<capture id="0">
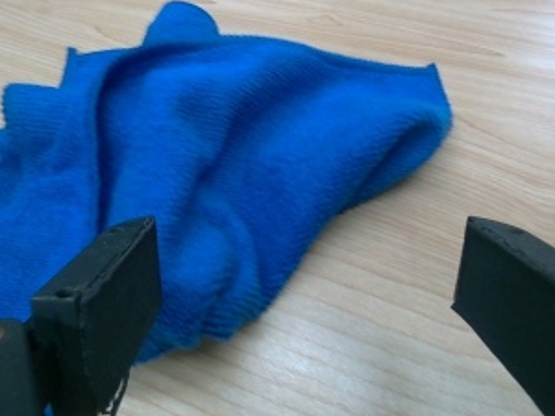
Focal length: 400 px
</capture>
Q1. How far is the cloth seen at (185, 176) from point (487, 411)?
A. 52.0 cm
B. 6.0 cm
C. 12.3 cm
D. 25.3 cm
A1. C.

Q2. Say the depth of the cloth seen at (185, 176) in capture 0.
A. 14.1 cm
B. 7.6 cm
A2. A.

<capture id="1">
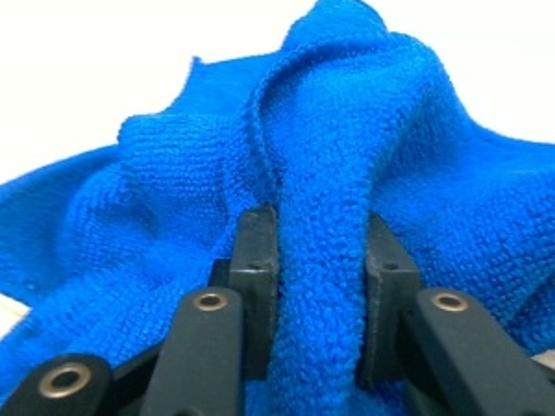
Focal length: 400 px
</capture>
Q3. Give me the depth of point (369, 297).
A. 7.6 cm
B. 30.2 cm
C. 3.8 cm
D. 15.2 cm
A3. A.

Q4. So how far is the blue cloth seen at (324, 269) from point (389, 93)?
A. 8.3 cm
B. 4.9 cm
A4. B.

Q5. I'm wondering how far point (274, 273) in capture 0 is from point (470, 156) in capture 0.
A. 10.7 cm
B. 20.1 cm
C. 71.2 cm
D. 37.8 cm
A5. A.

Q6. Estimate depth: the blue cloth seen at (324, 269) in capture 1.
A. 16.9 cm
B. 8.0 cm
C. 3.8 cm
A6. B.

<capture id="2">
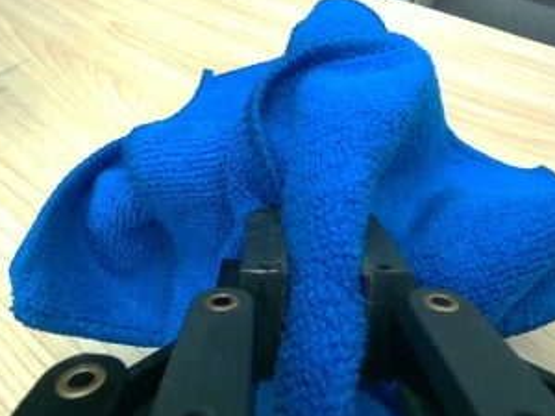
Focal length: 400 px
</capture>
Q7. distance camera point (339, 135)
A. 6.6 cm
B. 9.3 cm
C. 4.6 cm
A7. B.

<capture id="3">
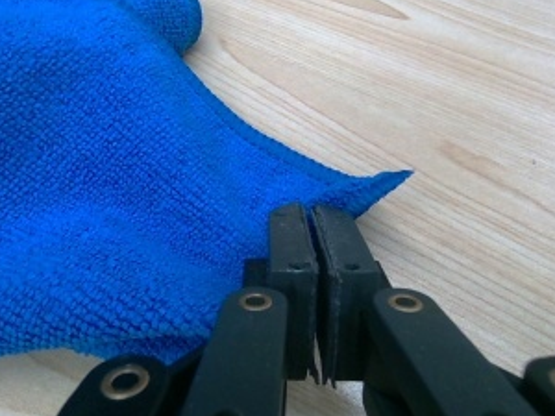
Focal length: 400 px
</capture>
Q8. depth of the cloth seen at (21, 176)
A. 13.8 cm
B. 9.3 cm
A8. B.

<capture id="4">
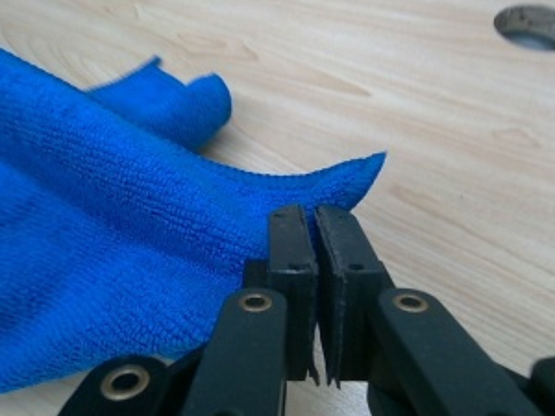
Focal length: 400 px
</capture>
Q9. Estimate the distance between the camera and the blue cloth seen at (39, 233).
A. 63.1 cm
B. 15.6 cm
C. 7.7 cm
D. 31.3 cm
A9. B.

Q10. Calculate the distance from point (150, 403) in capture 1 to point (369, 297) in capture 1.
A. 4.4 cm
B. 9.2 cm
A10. A.

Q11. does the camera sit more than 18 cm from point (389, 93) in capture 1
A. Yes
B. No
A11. B.

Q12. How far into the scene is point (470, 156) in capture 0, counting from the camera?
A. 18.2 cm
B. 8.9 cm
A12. A.

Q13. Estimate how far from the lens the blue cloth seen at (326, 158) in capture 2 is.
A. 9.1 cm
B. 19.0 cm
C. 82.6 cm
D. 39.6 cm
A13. A.

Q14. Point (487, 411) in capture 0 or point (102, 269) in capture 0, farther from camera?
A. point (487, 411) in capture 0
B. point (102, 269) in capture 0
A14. A.

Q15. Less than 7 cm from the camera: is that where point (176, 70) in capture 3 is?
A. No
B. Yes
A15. A.

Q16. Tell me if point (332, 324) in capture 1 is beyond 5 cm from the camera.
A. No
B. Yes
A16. B.

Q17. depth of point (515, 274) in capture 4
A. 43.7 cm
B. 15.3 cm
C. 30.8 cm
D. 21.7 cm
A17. B.

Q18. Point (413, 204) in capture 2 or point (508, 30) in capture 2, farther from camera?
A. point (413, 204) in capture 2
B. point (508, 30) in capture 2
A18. B.

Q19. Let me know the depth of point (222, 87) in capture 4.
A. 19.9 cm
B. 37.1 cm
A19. A.

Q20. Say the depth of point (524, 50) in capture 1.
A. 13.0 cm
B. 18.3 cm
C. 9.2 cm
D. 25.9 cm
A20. B.

